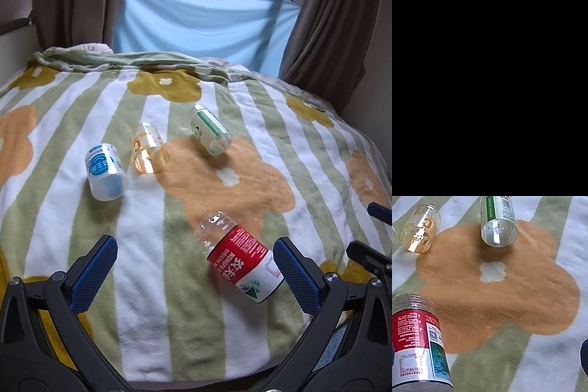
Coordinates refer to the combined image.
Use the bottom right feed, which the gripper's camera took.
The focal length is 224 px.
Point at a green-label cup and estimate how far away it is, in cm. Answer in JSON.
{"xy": [498, 219], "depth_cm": 34.9}
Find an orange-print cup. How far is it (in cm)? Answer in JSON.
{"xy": [420, 234], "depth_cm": 36.9}
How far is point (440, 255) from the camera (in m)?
0.380
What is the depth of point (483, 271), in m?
0.349
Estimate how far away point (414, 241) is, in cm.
37.8
